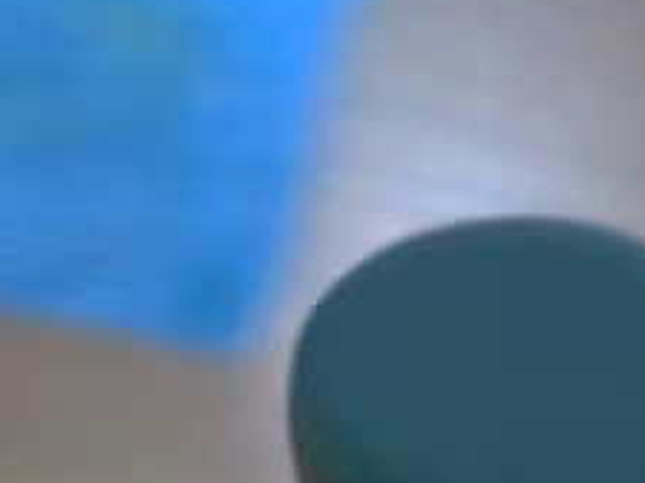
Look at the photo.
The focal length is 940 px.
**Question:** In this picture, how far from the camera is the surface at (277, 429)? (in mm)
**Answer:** about 384 mm

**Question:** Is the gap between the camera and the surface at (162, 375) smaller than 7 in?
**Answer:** nope

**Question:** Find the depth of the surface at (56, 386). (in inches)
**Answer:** about 14.6 in

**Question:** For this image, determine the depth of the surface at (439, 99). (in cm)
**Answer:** about 37.0 cm

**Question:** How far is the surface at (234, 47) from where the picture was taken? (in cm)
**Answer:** about 35.5 cm

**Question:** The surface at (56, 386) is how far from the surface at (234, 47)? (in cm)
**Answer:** about 14.3 cm

